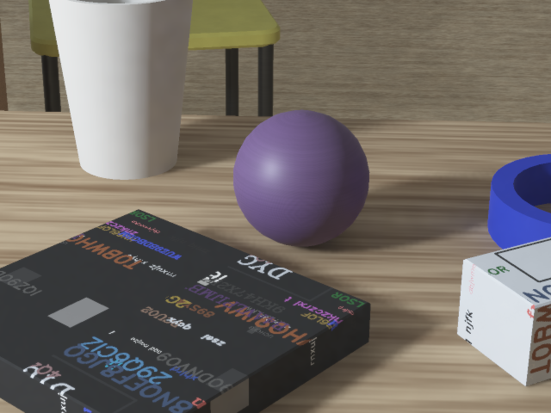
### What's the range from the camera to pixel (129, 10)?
Approx. 24.8 inches.

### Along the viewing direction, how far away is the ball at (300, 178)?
Approx. 22.3 inches.

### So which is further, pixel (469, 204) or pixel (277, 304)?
Pixel (469, 204).

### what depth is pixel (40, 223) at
Approx. 24.7 inches.

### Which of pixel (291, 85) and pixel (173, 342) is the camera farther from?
Pixel (291, 85).

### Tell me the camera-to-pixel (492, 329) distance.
Approx. 19.9 inches.

